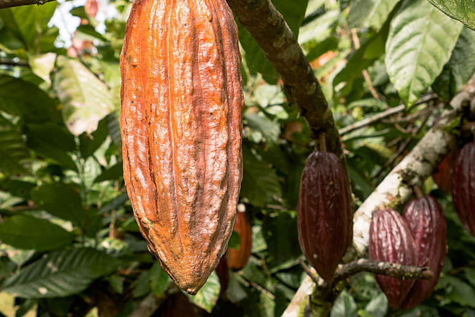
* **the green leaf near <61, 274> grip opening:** 0.083 m
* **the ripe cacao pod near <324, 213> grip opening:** 0.070 m
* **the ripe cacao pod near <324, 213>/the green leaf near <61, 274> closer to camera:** the ripe cacao pod
